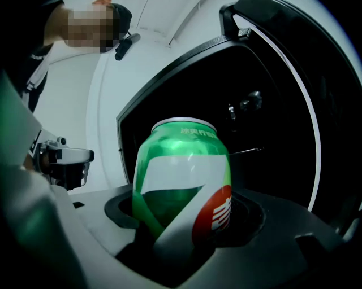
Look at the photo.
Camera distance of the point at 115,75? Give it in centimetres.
It's roughly 57.2 cm from the lens.
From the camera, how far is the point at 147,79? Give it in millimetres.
745 mm.
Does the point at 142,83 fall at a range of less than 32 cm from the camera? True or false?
false
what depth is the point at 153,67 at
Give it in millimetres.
It's roughly 801 mm from the lens.
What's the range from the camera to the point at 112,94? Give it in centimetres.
It's about 55.4 cm away.
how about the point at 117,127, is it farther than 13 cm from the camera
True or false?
true
